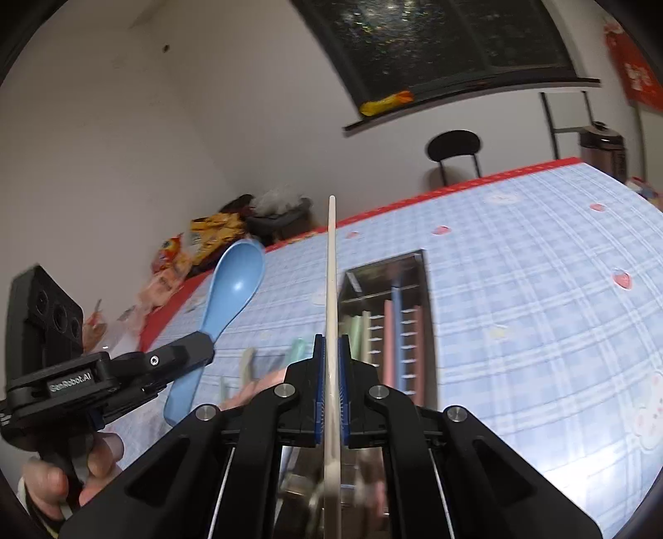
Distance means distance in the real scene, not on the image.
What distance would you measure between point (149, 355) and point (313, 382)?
3.84 inches

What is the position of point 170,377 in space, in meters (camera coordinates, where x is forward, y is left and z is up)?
(0.121, 0.095, -0.060)

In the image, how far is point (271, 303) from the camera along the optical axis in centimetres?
40.7

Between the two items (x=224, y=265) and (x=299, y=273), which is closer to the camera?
(x=224, y=265)

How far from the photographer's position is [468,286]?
240mm

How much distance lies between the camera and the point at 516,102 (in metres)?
0.74

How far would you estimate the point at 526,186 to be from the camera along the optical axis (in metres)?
0.33

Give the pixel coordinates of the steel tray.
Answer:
(423, 307)

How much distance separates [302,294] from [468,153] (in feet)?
2.94

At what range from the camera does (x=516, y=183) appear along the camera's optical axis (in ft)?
1.16

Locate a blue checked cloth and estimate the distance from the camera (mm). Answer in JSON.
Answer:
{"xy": [539, 311], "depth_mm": 168}

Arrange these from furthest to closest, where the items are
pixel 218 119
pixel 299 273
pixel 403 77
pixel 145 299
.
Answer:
pixel 218 119, pixel 403 77, pixel 145 299, pixel 299 273

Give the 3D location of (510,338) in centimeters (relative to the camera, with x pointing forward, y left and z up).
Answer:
(16.8, -15.0, -5.1)

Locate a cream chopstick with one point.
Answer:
(332, 270)

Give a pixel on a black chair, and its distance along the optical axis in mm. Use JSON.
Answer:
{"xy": [454, 149], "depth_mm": 843}

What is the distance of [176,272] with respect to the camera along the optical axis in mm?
842

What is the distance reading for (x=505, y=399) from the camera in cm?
13.3

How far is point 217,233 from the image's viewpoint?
1.02m

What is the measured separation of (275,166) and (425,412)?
137.0cm

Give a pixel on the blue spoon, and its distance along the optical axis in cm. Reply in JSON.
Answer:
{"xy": [234, 290], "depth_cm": 17.9}

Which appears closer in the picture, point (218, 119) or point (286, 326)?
point (286, 326)

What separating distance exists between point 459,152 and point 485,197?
2.106 feet
